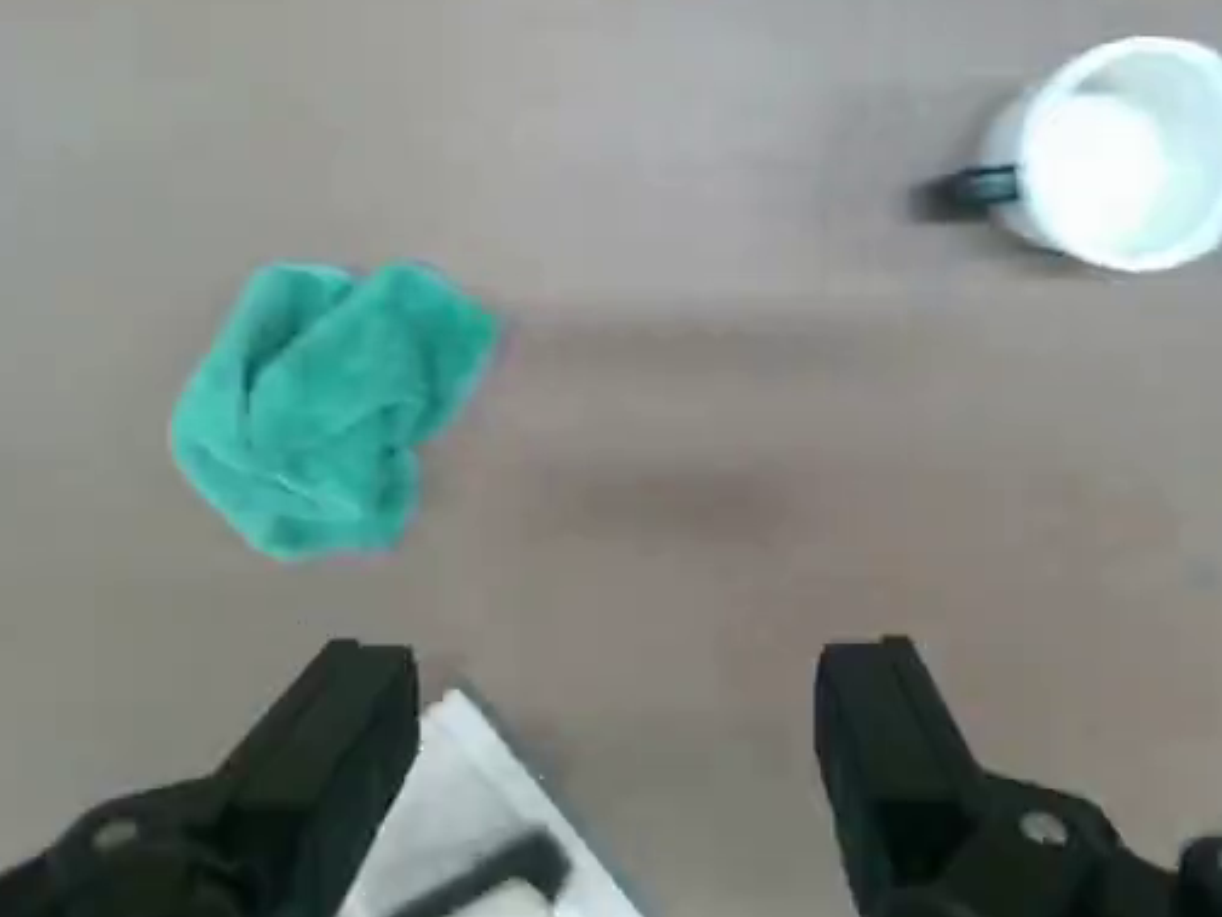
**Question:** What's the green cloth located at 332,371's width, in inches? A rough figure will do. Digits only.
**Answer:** 4

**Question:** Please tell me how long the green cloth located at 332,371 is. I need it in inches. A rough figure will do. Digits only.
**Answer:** 6

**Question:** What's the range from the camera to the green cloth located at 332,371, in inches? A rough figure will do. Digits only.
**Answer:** 18

